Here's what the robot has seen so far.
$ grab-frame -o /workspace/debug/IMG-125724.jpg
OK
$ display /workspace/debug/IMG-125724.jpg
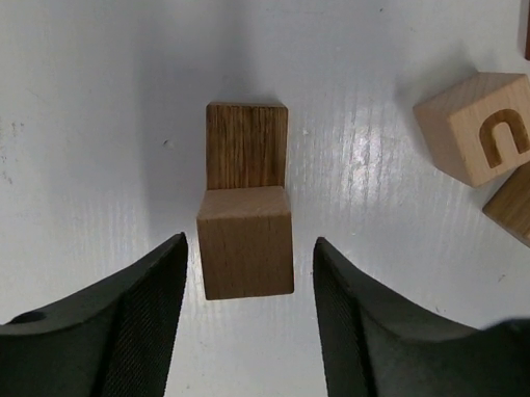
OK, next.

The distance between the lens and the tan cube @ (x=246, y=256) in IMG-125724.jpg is 13.0 cm.
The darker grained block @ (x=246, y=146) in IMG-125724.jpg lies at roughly 14.9 cm from the camera.
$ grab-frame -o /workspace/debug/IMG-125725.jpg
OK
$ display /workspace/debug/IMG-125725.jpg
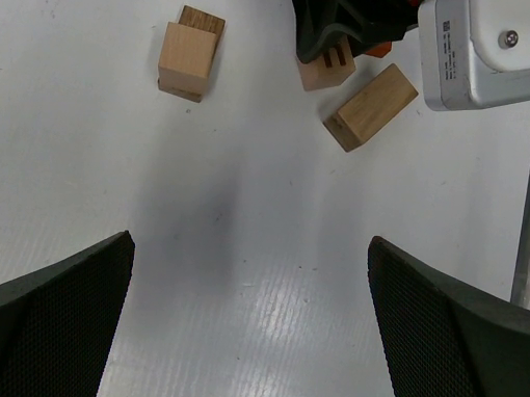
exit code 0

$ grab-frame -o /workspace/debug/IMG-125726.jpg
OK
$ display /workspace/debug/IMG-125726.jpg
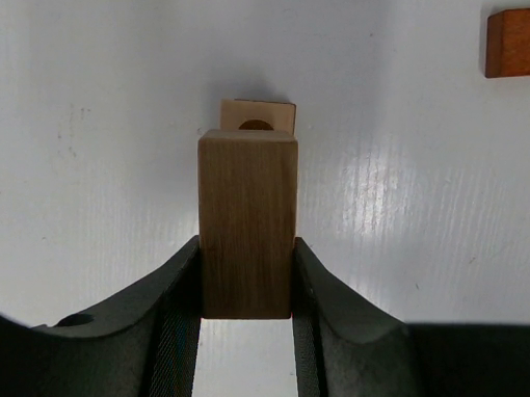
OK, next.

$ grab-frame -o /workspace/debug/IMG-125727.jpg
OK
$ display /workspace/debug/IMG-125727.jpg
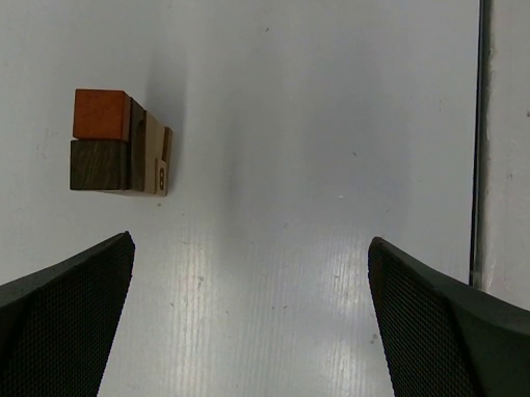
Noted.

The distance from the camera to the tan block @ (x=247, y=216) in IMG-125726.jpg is 12.4 cm.
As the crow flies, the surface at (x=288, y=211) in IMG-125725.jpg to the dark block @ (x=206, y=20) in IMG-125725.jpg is 14.3 cm.
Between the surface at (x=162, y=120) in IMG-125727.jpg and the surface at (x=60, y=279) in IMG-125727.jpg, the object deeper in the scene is the surface at (x=162, y=120) in IMG-125727.jpg.
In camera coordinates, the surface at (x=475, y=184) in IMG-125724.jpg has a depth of 14.3 cm.
